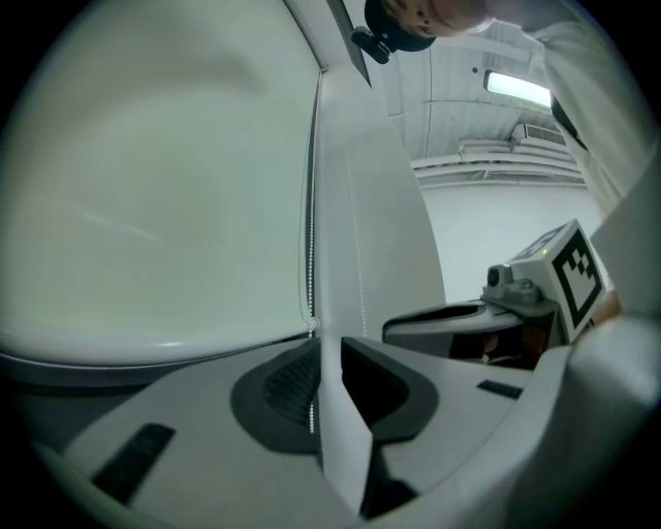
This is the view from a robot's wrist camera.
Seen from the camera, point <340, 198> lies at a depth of 327 mm.
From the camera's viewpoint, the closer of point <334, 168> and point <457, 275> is point <334, 168>.
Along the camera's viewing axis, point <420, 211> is 255 mm out.
